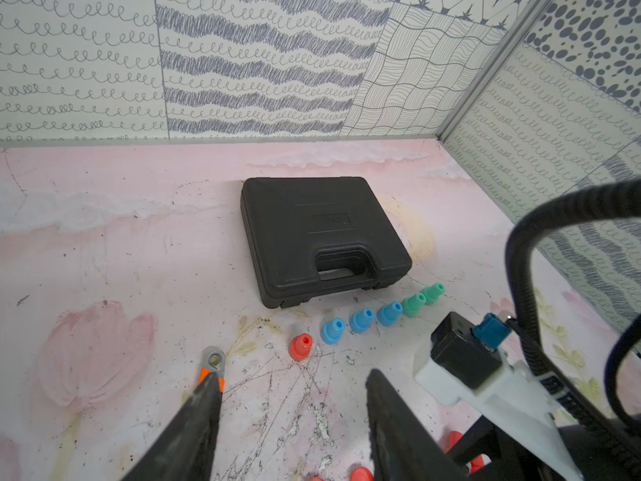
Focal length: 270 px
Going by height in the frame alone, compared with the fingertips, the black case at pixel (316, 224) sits higher.
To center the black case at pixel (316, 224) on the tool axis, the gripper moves 3 cm right and 8 cm down.
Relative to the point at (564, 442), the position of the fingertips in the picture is higher.
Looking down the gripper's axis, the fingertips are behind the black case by 30 cm.
